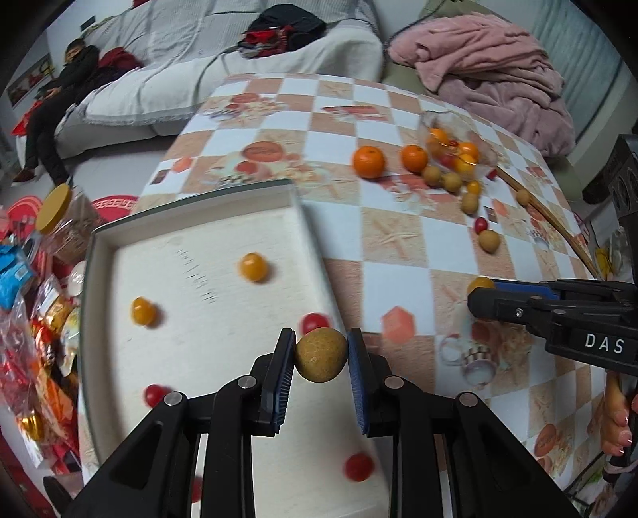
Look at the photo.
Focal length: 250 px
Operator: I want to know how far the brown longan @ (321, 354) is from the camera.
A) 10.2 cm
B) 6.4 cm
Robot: A) 10.2 cm
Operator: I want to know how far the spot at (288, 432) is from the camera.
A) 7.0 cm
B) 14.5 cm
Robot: B) 14.5 cm
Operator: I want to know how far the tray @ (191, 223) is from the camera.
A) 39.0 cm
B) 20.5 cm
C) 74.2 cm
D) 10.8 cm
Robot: B) 20.5 cm
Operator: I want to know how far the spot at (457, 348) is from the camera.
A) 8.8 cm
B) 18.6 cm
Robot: B) 18.6 cm
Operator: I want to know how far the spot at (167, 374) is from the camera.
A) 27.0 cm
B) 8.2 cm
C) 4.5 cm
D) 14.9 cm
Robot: D) 14.9 cm
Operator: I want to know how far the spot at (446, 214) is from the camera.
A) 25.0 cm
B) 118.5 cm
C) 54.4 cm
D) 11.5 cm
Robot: A) 25.0 cm
